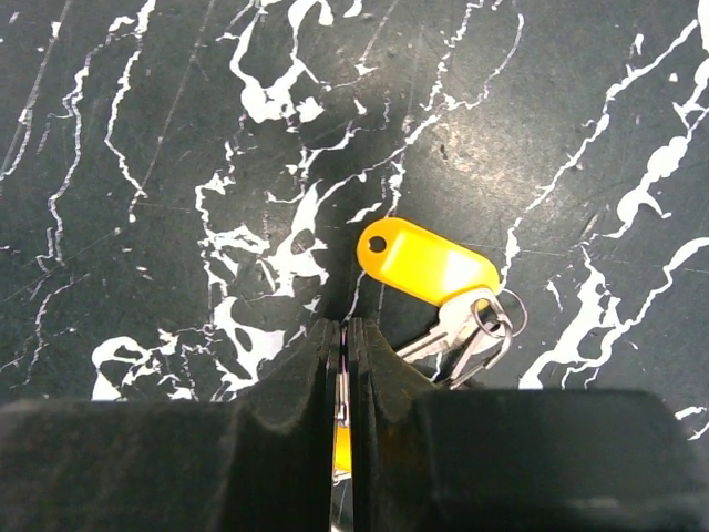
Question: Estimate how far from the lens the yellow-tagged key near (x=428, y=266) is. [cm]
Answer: Approximately 14.2 cm

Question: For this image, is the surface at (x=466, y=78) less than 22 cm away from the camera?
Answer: Yep

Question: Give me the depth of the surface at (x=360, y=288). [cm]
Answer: Approximately 14.9 cm

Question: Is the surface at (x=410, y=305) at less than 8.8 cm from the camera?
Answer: Nope

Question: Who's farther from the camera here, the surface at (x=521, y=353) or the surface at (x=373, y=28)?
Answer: The surface at (x=521, y=353)

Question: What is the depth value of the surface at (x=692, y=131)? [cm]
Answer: Approximately 12.9 cm

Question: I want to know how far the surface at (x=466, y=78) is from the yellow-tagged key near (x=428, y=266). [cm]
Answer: Approximately 5.8 cm

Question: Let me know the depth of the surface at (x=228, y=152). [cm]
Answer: Approximately 13.8 cm

